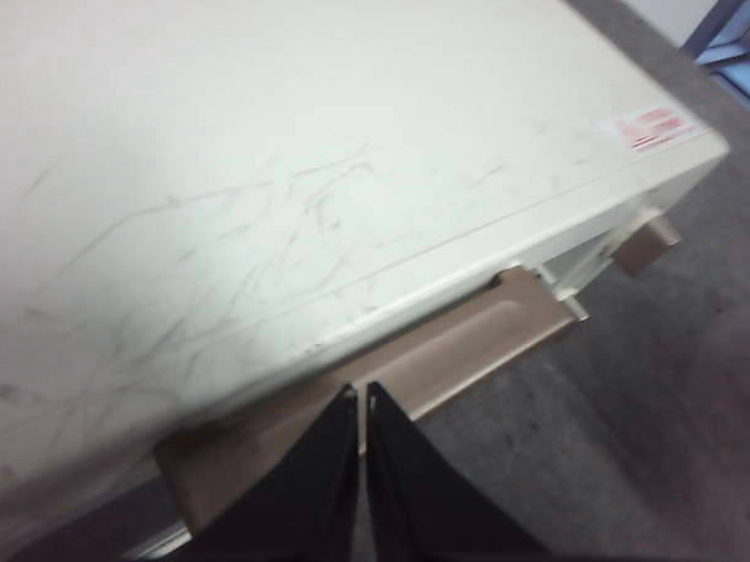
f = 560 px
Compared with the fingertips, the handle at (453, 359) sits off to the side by 2.7 centimeters right.
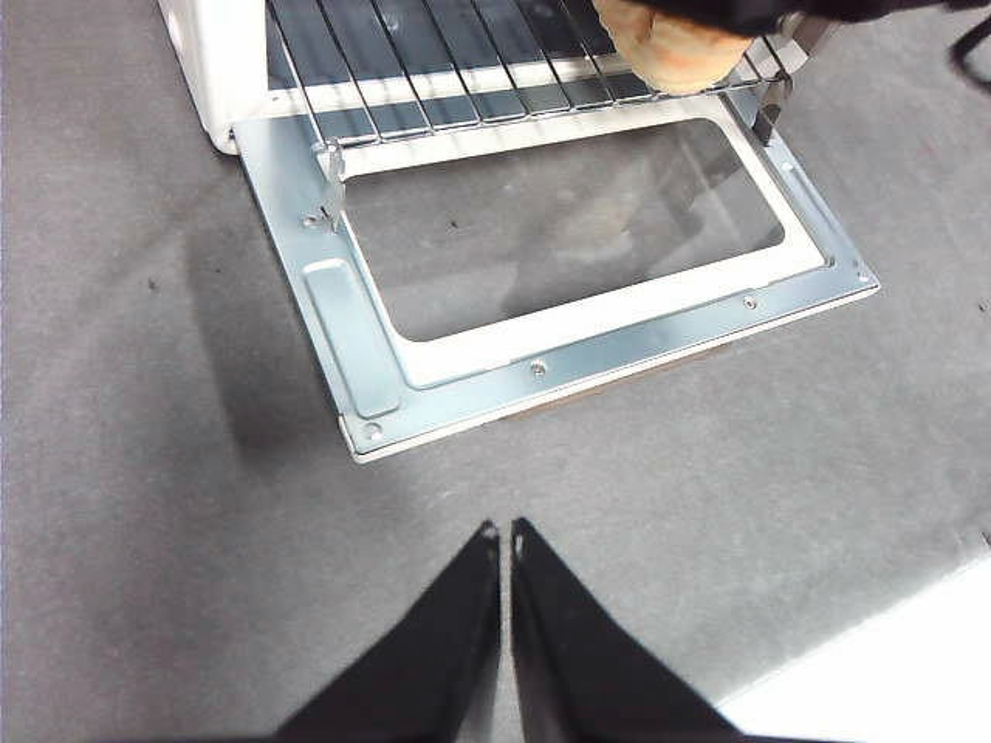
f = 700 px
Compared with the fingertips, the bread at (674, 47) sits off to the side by 7.0 centimeters right.
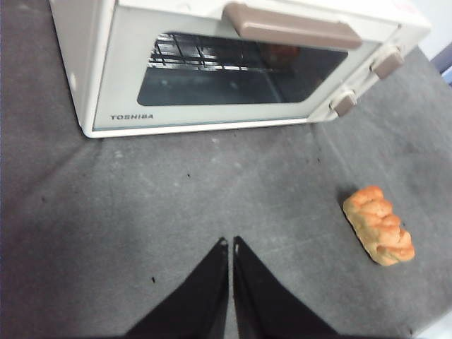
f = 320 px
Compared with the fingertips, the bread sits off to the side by 19.0 centimeters right.
